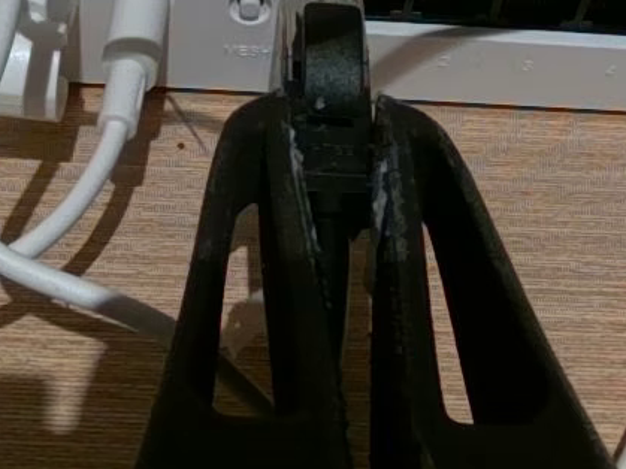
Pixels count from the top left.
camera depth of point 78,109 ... 178 millimeters
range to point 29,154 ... 170 millimeters
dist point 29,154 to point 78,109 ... 14 millimeters
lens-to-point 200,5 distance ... 163 millimeters
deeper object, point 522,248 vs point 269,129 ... point 522,248
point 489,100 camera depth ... 184 millimeters
